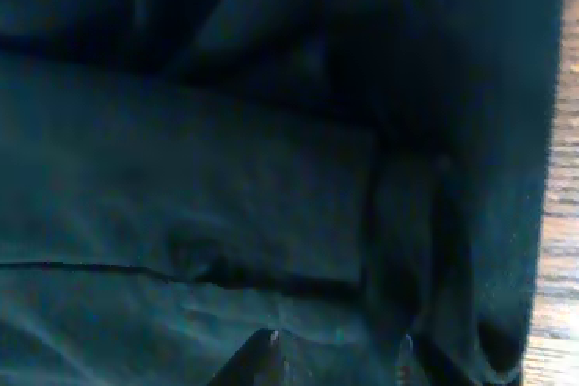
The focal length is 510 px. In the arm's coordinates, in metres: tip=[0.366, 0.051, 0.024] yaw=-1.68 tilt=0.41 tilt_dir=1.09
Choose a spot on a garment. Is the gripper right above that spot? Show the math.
Garment: pixel (181, 82)
Going straight down, the gripper lands at: (368, 309)
Error right in the picture ≈ -0.046 m
Error up in the picture ≈ 0.047 m
Picture right, in the arm's axes = (cos(yaw), sin(yaw)) = (cos(-1.68), sin(-1.68)) = (-0.109, -0.994)
Picture up, in the arm's axes = (-sin(yaw), cos(yaw)) = (0.994, -0.109)
Move = error right × picture right + error up × picture up = -0.046 × (-0.109, -0.994) + 0.047 × (0.994, -0.109) = (0.052, 0.041) m
Target = tip + move = (0.366, 0.051) + (0.052, 0.041) = (0.418, 0.092) m
Length of the move = √(0.052² + 0.041²) = 0.066 m
Lined up (within 0.02 m)? 0.066 ≥ 0.02, so no
